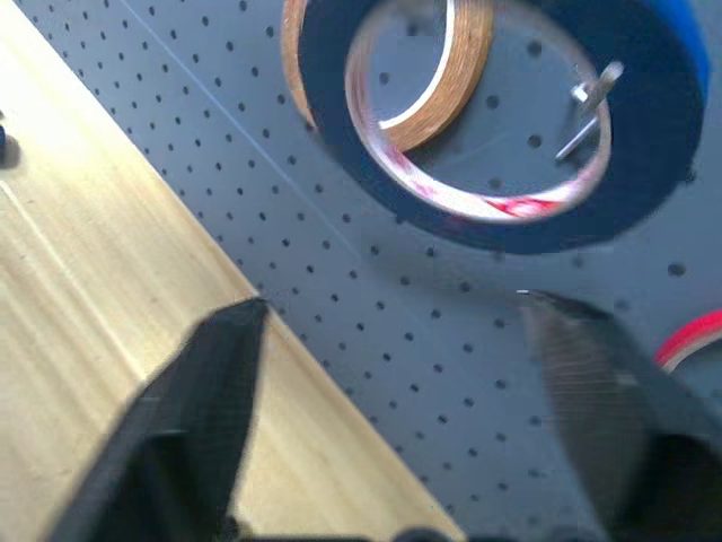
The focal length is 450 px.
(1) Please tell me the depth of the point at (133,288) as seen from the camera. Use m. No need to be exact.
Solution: 0.29 metres
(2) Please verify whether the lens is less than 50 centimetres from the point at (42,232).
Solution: yep
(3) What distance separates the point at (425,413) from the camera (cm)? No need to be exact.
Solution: 29 centimetres
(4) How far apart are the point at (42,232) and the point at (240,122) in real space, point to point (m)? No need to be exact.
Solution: 0.15 metres
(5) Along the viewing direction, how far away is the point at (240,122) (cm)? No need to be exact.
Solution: 29 centimetres
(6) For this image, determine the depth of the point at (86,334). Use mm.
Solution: 263 millimetres
